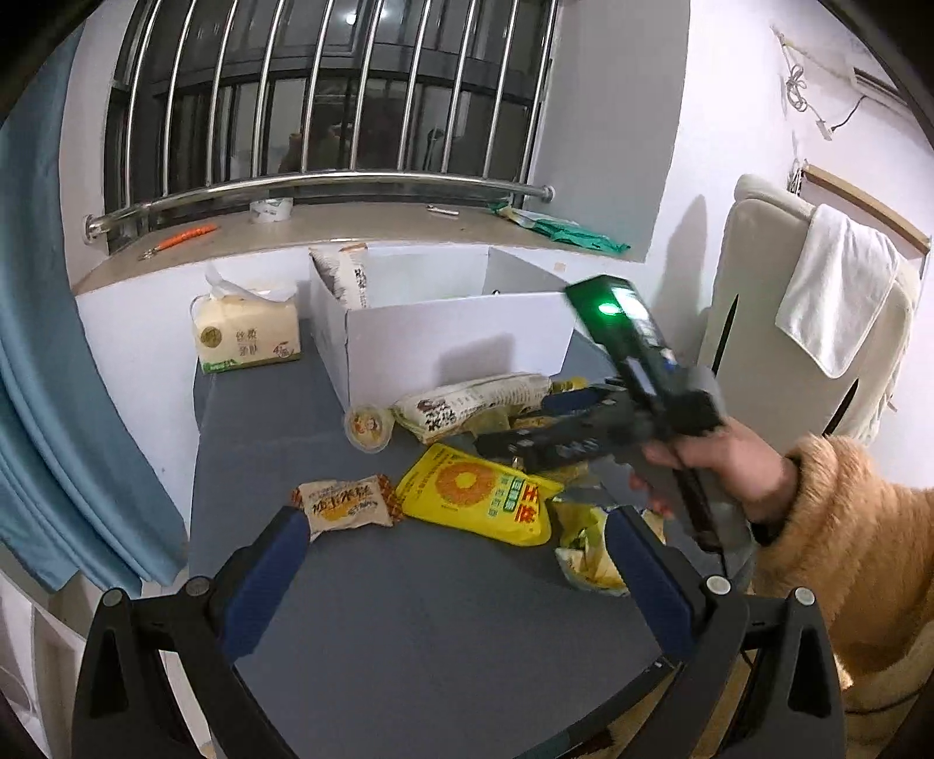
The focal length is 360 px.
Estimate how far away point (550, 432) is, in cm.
21.3
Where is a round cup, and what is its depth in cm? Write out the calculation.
Pixel: (368, 427)
Edge pixels: (369, 407), (369, 453)
Span in pixels = 453 - 407 = 46 px
Actual span ≈ 4.1 cm
Distance from the camera = focal length * actual span / span in pixels = 360 * 4.1 / 46 = 32.1 cm
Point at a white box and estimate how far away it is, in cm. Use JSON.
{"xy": [456, 345], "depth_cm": 34.9}
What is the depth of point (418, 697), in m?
0.159
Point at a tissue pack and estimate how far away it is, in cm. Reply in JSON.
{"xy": [248, 330], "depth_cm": 36.2}
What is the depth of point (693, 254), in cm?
80.1
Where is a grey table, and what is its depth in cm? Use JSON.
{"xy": [409, 613], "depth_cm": 20.4}
